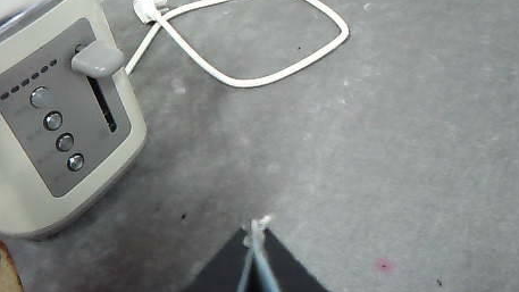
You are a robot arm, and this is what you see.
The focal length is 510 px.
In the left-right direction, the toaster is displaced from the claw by six inches left.
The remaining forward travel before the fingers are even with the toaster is eight inches.
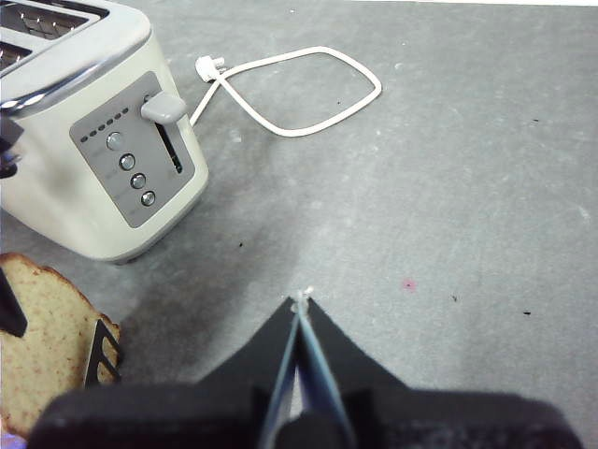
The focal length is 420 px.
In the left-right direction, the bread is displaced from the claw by six inches left.
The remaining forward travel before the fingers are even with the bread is three inches.
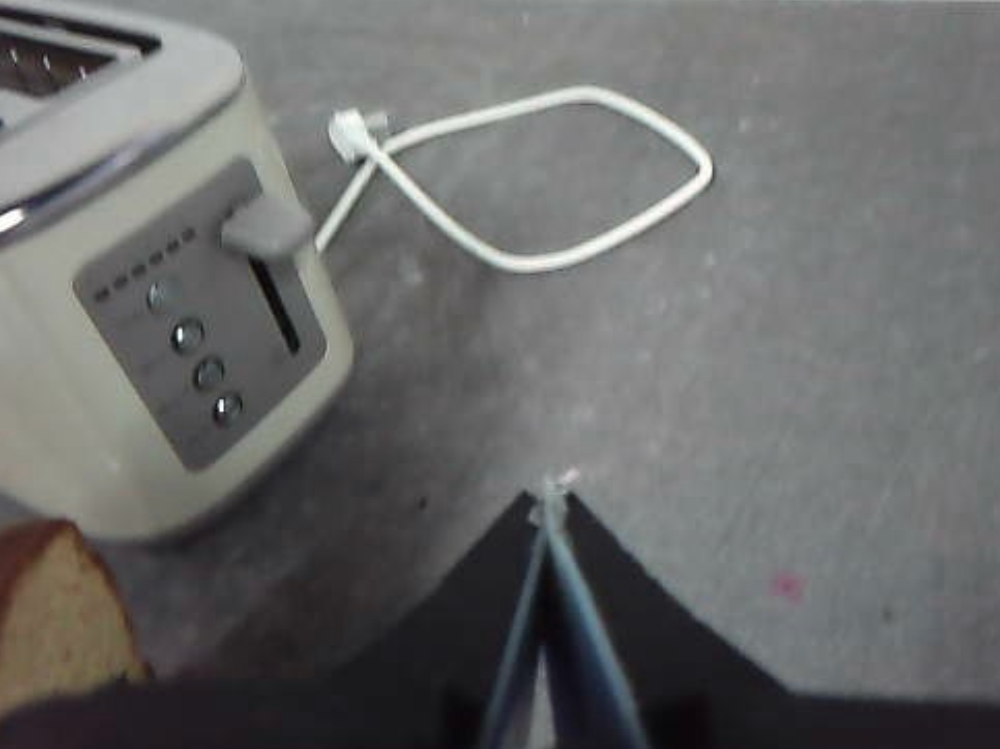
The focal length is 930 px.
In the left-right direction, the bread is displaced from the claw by five inches left.
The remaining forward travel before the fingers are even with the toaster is seven inches.
